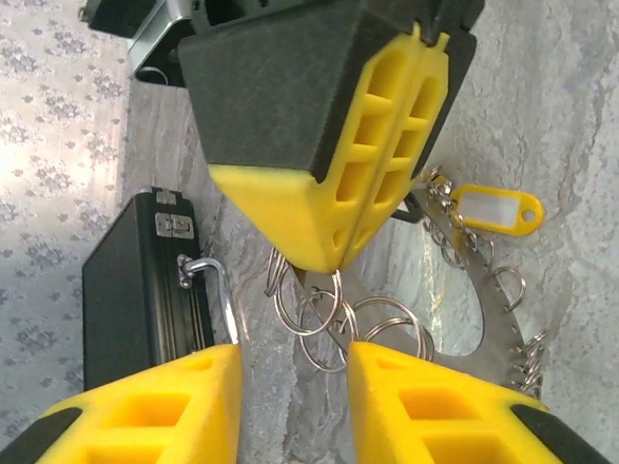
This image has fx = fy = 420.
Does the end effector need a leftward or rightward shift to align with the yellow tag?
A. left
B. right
B
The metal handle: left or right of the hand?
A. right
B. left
B
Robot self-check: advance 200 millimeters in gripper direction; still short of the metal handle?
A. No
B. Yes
B
